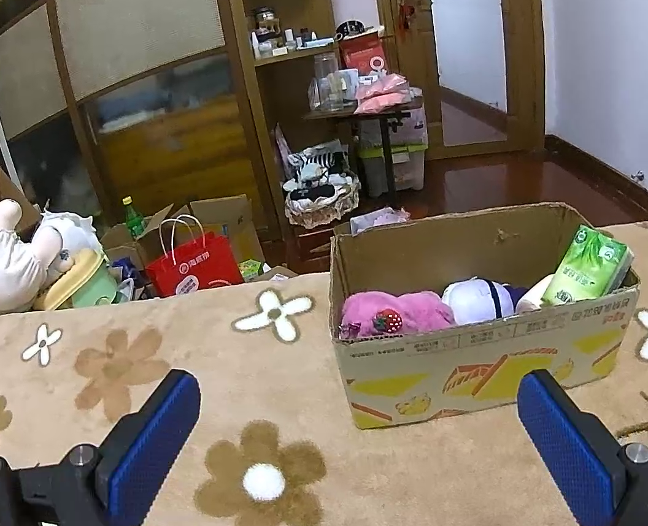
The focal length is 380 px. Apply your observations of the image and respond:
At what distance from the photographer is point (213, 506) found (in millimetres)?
256

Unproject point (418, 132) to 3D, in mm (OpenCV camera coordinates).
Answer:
(389, -551, 1487)

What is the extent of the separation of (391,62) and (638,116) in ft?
3.960

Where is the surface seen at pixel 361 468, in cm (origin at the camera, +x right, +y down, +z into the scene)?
(2.6, 16.2, 26.6)

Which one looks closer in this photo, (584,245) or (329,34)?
(584,245)

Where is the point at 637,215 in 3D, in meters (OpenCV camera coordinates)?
(1.355, -0.213, 1.225)

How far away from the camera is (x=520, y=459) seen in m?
0.235

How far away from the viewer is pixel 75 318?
520 mm

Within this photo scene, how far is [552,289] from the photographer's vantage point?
268 millimetres

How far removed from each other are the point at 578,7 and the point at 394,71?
105.3 cm

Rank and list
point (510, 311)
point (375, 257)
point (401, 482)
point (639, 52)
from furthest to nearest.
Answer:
point (639, 52), point (375, 257), point (510, 311), point (401, 482)

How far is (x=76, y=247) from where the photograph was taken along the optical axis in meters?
0.815

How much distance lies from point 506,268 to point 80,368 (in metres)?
0.544

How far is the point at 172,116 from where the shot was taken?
1292mm

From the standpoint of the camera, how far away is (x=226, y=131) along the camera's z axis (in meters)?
1.316

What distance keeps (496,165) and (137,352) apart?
1918 millimetres

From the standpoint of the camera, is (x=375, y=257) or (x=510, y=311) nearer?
(x=510, y=311)

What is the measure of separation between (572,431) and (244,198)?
1213mm

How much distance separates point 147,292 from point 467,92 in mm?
1822

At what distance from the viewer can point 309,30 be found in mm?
1287

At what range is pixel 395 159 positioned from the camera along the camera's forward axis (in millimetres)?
1541

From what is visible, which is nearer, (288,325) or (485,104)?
(288,325)

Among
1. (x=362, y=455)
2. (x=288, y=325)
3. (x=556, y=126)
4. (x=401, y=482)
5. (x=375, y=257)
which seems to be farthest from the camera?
(x=556, y=126)
